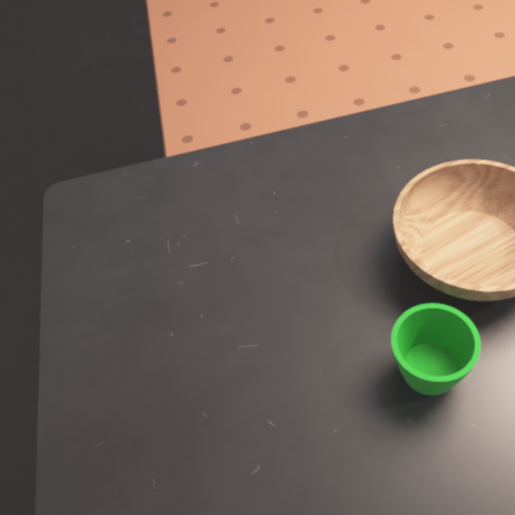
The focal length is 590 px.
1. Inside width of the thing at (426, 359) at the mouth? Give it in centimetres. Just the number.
5.0
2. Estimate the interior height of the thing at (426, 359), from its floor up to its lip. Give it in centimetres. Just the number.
3.6
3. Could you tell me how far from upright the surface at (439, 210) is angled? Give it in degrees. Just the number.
50
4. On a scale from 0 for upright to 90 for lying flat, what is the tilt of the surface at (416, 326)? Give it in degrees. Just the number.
12
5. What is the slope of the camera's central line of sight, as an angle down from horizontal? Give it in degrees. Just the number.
52
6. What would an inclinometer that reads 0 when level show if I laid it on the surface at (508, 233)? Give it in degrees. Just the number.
1
